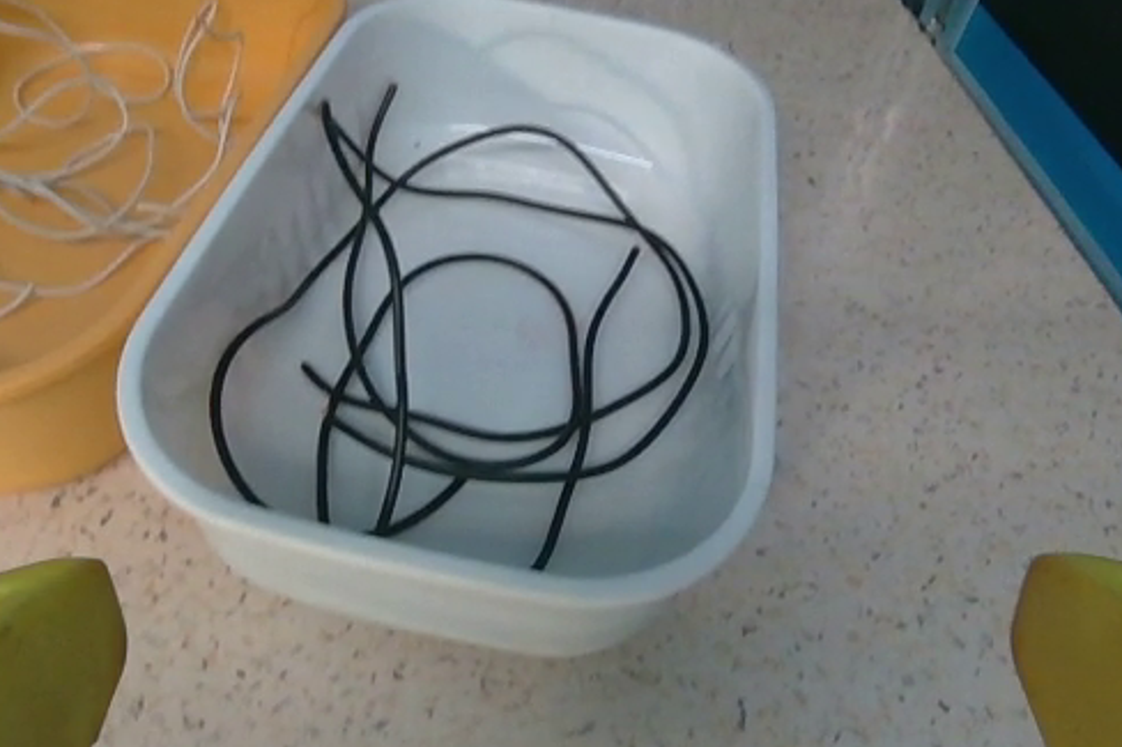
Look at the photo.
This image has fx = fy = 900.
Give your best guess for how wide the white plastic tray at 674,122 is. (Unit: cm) 16.2 centimetres
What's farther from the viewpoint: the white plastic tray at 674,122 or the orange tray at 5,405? The white plastic tray
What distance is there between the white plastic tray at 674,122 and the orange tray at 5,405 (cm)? 25.7 centimetres
